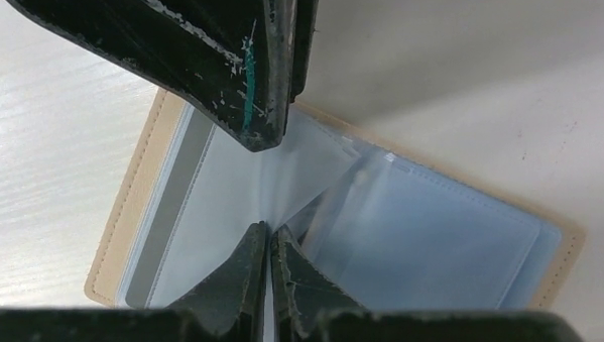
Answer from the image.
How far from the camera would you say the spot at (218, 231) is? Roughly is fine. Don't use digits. one hundred sixty-one millimetres
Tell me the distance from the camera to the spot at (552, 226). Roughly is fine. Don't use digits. one hundred fifty-seven millimetres
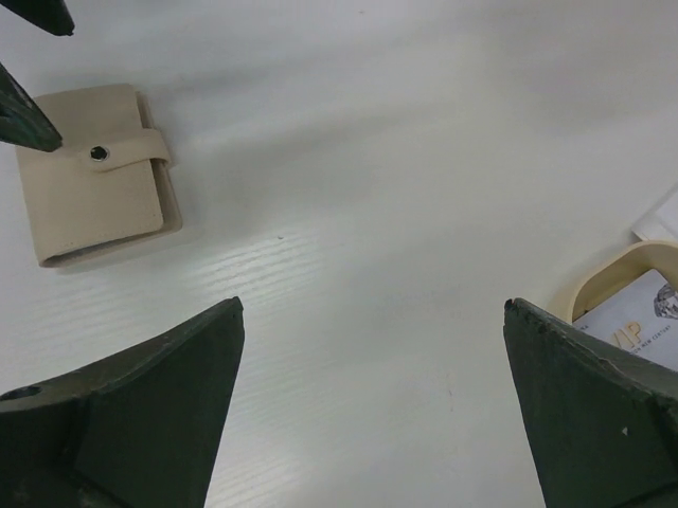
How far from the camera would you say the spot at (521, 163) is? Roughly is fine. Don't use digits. three hundred six millimetres
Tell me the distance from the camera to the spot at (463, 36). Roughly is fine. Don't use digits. three hundred thirty-five millimetres
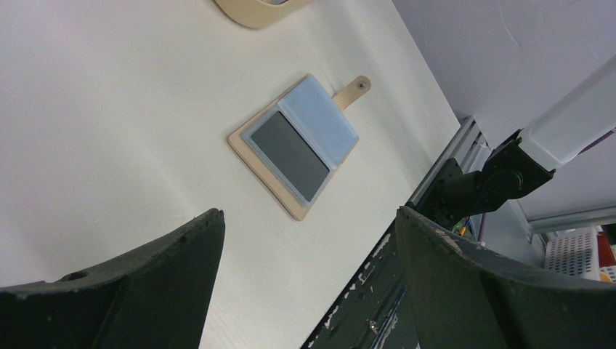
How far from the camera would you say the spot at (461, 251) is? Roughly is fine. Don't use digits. eighty-nine millimetres
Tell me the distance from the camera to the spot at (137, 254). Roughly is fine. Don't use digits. ninety millimetres
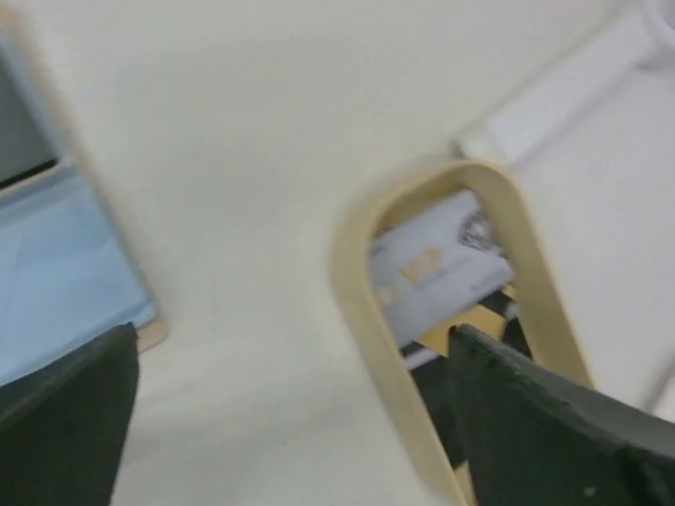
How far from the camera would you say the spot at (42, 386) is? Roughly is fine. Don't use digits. ninety-six millimetres
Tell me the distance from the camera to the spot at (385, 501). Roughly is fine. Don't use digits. three hundred seven millimetres
